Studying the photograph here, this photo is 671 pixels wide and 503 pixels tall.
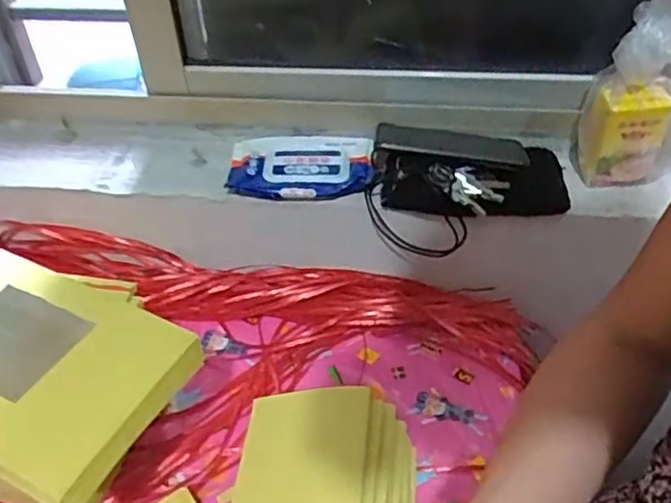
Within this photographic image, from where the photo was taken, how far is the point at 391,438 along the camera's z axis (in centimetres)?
57.1

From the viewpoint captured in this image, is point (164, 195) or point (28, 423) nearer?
point (28, 423)

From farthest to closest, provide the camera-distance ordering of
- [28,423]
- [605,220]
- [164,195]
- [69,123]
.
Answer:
[69,123], [164,195], [605,220], [28,423]

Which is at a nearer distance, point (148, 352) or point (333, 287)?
point (148, 352)

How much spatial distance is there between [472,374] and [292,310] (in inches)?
8.54

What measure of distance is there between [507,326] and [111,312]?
0.423m

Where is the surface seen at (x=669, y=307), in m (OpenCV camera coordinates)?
(0.193, 0.033, 0.378)

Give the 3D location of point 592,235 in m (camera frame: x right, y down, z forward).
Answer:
(0.274, -0.017, 0.697)

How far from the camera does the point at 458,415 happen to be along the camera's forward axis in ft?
2.215

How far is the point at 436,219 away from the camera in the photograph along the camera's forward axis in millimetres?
703

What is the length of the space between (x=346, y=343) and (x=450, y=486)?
0.196 m

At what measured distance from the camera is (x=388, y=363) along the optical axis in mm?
726

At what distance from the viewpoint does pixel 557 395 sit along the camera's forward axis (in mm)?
400

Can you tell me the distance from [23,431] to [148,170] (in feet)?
1.250

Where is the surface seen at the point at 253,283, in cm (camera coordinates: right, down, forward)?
(-10.1, 3.9, 79.7)

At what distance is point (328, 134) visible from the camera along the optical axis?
79.1cm

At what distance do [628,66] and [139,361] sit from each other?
1.711 ft

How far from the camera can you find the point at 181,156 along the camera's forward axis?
2.694 ft

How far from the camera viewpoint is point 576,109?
708 millimetres

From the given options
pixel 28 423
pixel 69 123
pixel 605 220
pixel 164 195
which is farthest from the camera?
pixel 69 123

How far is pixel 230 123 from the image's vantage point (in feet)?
2.699

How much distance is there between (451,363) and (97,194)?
459mm

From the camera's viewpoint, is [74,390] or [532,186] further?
[532,186]
